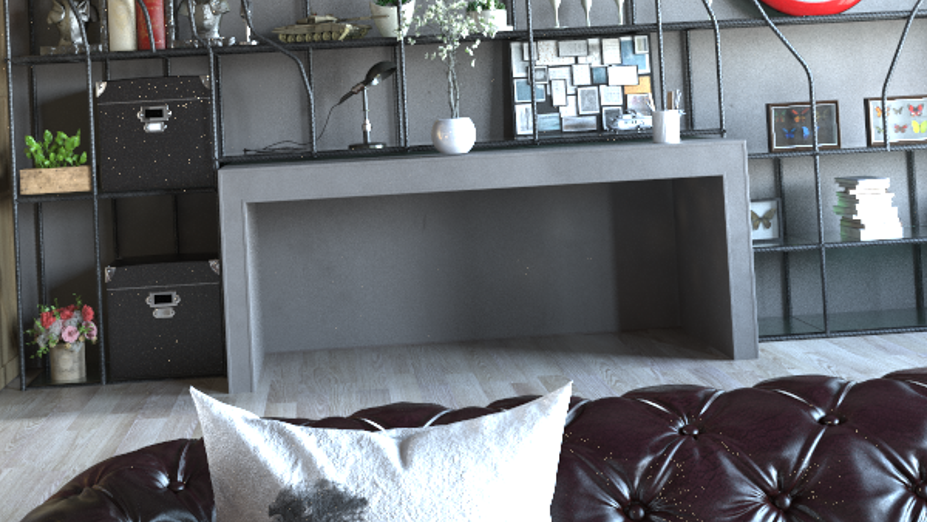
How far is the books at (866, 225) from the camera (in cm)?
609.7
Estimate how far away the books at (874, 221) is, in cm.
609.8
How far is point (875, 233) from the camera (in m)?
6.073
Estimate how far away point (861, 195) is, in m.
6.099
